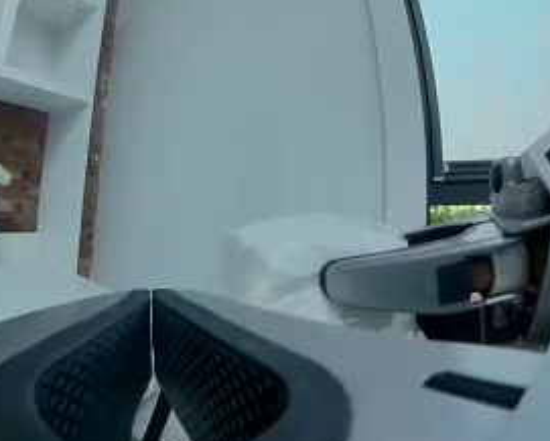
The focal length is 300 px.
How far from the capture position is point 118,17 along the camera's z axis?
3.437ft

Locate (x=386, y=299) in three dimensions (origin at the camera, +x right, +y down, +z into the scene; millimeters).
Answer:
(59, 41, 173)

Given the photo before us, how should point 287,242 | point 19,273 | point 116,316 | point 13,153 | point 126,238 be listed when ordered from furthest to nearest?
point 126,238 > point 13,153 > point 19,273 > point 287,242 > point 116,316

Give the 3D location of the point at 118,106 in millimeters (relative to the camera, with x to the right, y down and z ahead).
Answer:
(-611, -453, 1063)

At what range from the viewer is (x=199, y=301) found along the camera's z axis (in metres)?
0.106

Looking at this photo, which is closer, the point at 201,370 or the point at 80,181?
the point at 201,370

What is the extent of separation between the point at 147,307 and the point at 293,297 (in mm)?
103

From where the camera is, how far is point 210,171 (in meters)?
0.943

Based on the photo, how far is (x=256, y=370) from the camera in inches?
3.00

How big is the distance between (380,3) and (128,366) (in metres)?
0.958

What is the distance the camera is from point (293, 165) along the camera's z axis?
86.2 centimetres

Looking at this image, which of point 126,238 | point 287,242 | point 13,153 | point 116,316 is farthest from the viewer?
point 126,238

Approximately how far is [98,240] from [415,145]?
1.141m

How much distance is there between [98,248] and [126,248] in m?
0.172

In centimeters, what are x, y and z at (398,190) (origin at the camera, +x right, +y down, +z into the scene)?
(29.5, -6.3, 77.0)

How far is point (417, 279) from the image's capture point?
16.3 cm

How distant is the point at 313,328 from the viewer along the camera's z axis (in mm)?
96

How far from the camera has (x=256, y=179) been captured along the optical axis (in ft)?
2.941

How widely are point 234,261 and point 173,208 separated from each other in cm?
84.8

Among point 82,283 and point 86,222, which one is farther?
point 86,222

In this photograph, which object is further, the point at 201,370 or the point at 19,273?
the point at 19,273

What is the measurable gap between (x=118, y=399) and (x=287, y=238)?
0.131 m

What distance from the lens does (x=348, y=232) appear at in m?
0.213
